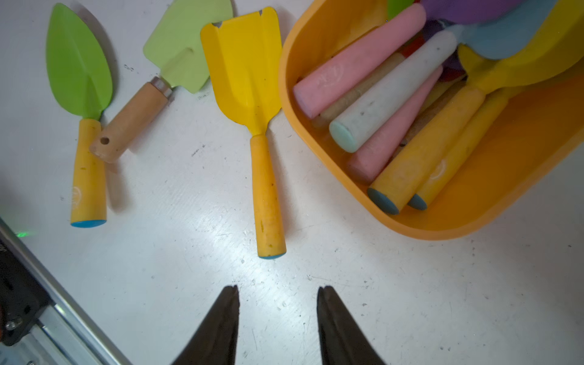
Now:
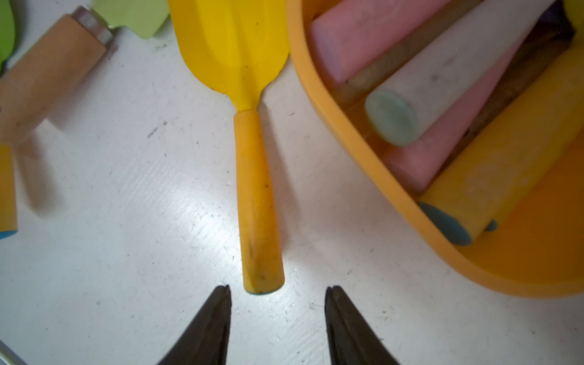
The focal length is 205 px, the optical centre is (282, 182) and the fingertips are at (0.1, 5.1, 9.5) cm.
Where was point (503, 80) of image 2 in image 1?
[424, 109]
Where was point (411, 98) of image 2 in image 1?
[349, 125]
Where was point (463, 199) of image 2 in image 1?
[390, 183]
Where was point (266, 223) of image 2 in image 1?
[272, 209]
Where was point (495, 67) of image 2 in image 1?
[409, 103]
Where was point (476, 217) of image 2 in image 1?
[398, 194]
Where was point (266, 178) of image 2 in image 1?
[272, 179]
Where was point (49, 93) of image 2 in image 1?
[134, 130]
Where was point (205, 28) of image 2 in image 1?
[231, 84]
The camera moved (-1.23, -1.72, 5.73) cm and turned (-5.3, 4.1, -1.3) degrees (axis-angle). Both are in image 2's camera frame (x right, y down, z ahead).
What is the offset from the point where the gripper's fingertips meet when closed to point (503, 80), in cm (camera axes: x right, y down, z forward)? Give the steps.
Match in image 1: (424, 109)
Lens distortion: small
Without the rotation = (424, 109) rotated by (5.3, -4.1, 1.3) degrees = (410, 94)
Disparity in x = 410 − 503 = -93 px
Pixels from centre = 410 − 282 = 128 px
Depth = (focal length × move right − pixels from centre × move ahead) ÷ disparity = (205 × (-1.23) − 128 × 5.73) ÷ (-93) = (-252.15 − 733.44) ÷ (-93) = -985.59 ÷ (-93) = 10.6 cm
Right of the camera ≈ 11.5 cm
Down from the camera ≈ -4.9 cm
From the fingertips = (right, down, depth) − fingertips = (11.5, -4.9, 10.6) − (0.1, 5.1, 9.5) = (11.4, -10.0, 1.1) cm
Between the fingers? no
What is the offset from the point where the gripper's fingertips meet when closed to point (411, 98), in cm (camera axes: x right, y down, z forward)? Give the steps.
Match in image 1: (349, 125)
Lens distortion: small
Without the rotation = (349, 125) rotated by (5.3, -4.1, 1.3) degrees = (336, 107)
Disparity in x = 336 − 411 = -75 px
Pixels from centre = 336 − 282 = 54 px
Depth = (focal length × move right − pixels from centre × move ahead) ÷ disparity = (205 × (-1.23) − 54 × 5.73) ÷ (-75) = (-252.15 − 309.42) ÷ (-75) = -561.57 ÷ (-75) = 7.5 cm
Right of the camera ≈ 4.7 cm
Down from the camera ≈ -2.9 cm
From the fingertips = (right, down, depth) − fingertips = (4.7, -2.9, 7.5) − (0.1, 5.1, 9.5) = (4.6, -8.0, -2.0) cm
Between the fingers? no
